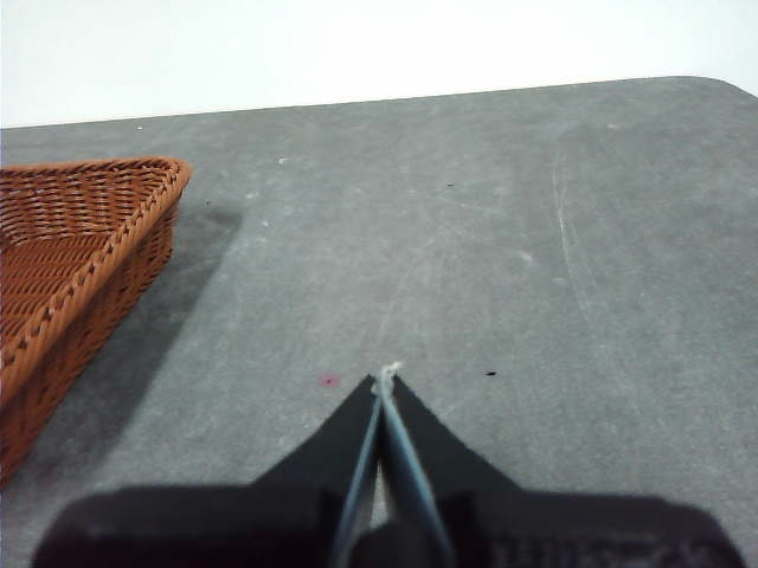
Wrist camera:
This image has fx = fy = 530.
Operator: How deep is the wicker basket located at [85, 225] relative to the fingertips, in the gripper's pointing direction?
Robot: Estimated 29.7 centimetres.
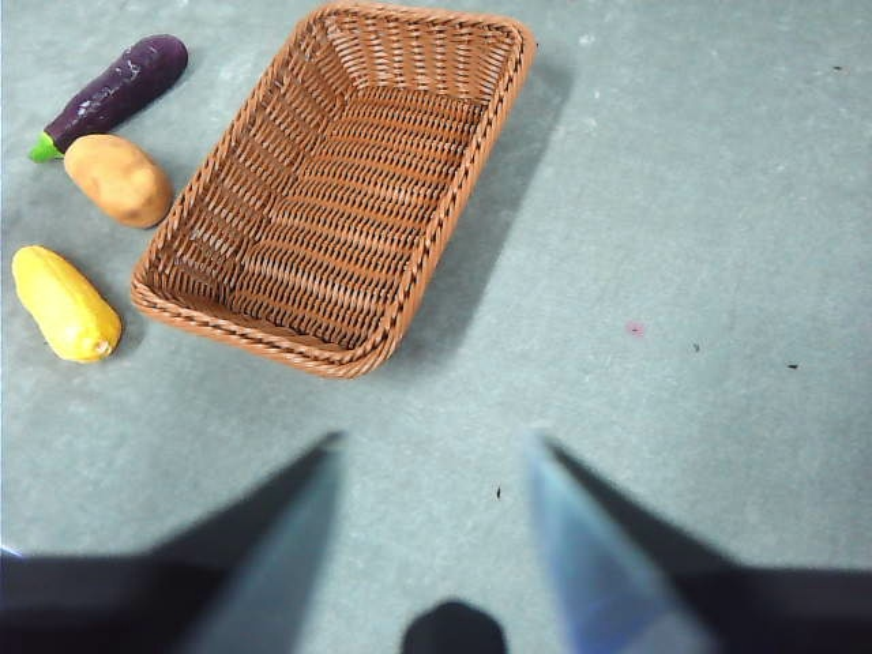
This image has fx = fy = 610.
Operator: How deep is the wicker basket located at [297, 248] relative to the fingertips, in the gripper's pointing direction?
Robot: Estimated 32.0 centimetres.
